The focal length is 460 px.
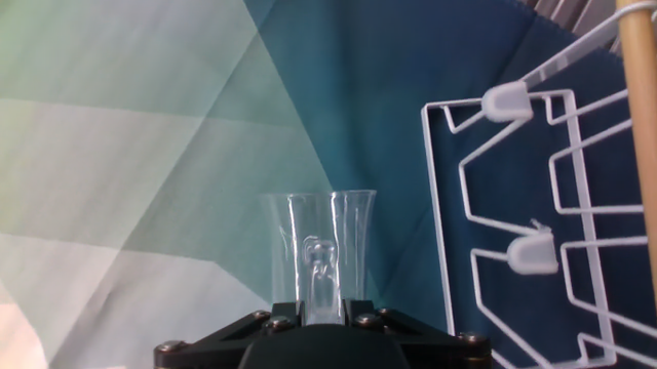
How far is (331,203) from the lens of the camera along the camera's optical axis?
0.39 meters

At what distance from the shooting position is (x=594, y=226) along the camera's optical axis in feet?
1.30

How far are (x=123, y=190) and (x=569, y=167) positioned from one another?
38.1 centimetres

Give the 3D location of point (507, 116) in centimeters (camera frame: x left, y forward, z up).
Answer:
(-9.3, 24.6, 3.4)

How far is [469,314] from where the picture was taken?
0.39 m

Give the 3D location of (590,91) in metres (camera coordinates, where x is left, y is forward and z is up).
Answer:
(-0.227, 0.408, 0.078)

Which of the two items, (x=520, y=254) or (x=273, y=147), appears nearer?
(x=520, y=254)

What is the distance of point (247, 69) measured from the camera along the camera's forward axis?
1.331ft

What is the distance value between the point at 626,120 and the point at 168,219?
402 mm

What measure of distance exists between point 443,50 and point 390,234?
0.554ft

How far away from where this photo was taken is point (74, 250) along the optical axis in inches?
15.32

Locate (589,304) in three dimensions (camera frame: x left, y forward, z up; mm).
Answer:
(-212, 382, -102)

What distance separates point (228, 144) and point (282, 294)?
0.14 m

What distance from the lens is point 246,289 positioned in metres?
0.39

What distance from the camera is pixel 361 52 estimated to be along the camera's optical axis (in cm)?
40.9

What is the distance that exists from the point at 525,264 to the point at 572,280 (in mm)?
190

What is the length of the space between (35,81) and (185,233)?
184 millimetres

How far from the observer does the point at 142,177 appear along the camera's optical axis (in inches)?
15.59

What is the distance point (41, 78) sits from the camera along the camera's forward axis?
15.76 inches

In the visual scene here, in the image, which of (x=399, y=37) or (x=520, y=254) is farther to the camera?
(x=399, y=37)

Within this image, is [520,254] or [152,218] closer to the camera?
[520,254]
